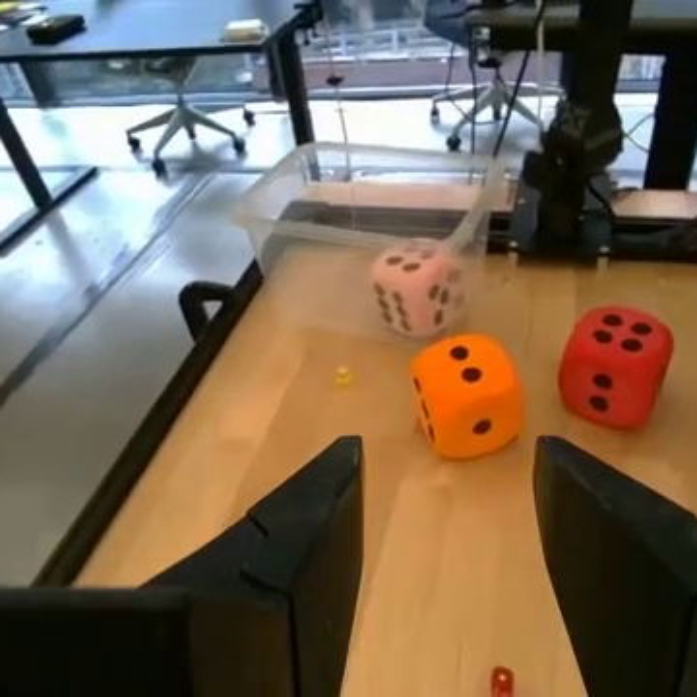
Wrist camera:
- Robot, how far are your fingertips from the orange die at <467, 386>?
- ~41.1 cm.
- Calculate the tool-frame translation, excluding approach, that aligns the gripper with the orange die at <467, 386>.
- Right: 5.6 cm, down: 14.4 cm.
